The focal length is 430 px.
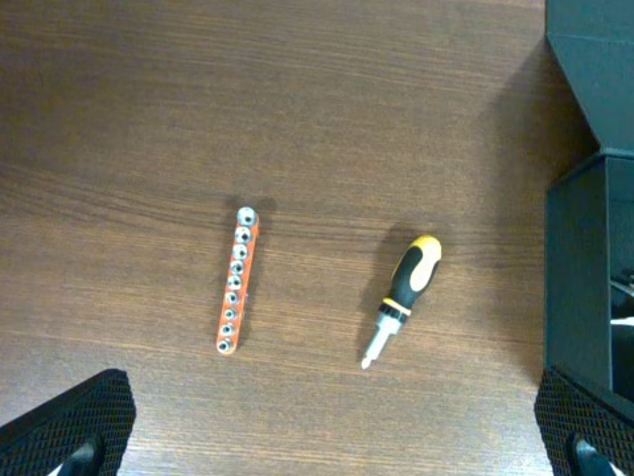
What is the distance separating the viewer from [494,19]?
1.403 ft

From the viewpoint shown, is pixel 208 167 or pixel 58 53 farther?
pixel 58 53

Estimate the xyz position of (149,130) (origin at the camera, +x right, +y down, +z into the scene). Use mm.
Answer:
(-154, -100, 405)

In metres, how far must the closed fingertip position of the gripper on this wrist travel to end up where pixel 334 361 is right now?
0.268

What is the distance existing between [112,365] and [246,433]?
0.123 meters

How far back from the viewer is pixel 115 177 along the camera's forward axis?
0.395 m

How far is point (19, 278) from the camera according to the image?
0.375 metres

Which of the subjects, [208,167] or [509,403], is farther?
[208,167]

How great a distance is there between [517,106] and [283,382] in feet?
1.097

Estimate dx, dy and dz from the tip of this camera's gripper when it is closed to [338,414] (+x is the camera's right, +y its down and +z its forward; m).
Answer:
(0.014, 0.109, 0.250)

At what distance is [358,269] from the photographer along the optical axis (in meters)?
0.371

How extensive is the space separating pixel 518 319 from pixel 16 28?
54.7 centimetres

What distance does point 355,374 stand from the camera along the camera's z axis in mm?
352

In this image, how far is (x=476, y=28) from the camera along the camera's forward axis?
1.396 ft

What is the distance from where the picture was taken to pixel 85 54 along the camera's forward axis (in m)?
0.424

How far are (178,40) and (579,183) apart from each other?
38.8 cm

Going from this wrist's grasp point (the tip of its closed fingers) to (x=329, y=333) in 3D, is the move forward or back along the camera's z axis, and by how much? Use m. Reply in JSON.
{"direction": "forward", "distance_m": 0.265}

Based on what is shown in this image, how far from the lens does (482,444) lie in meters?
0.338

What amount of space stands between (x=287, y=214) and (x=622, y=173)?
0.913 feet

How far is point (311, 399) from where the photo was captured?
1.142 feet

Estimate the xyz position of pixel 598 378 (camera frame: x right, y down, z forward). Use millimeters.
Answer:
(193, 96, 281)

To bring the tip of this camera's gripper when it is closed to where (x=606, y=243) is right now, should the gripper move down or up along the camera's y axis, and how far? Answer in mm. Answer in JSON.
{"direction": "up", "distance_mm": 30}

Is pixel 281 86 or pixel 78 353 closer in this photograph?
pixel 78 353

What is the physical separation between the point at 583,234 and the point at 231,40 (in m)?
0.363

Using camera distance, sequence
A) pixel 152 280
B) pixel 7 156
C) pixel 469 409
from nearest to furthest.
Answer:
pixel 469 409 → pixel 152 280 → pixel 7 156

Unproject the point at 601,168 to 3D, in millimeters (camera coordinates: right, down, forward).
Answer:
(212, -52, 307)

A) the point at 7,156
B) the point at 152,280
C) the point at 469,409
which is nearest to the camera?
the point at 469,409
